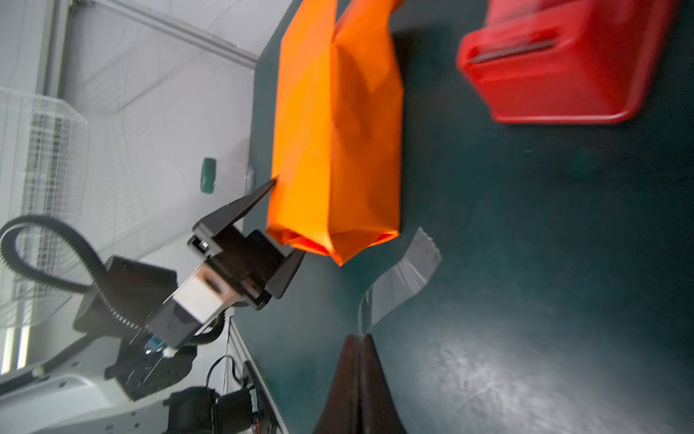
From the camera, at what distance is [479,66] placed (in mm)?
104

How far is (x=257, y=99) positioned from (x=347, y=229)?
26.21 inches

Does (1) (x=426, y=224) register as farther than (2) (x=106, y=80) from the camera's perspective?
No

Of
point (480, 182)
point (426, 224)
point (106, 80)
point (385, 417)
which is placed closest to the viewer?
point (385, 417)

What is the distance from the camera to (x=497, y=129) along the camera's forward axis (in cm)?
15.9

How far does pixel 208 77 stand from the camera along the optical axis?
2.252 feet

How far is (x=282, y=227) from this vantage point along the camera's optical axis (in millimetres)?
224

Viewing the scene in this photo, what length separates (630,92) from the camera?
0.332 feet

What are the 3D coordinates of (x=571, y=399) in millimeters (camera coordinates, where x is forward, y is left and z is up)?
(119, -105, -88)

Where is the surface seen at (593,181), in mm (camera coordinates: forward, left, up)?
(120, -117, 13)

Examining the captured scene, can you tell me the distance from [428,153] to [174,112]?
0.73 metres

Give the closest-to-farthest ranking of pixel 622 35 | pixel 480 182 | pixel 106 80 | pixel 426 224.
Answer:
pixel 622 35, pixel 480 182, pixel 426 224, pixel 106 80

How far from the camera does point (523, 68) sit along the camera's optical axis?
9.6 centimetres

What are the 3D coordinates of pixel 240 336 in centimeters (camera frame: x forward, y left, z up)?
(63.3, 30.4, -31.1)

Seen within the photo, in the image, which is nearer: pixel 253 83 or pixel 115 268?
pixel 115 268

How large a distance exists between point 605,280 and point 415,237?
0.11m

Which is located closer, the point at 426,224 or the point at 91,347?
the point at 426,224

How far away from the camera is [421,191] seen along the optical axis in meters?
0.20

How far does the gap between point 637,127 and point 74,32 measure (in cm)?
92.5

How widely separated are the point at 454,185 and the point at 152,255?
75.5 cm

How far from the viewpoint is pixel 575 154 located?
0.13m

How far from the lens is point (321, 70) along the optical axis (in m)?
0.19

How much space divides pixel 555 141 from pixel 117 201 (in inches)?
32.22
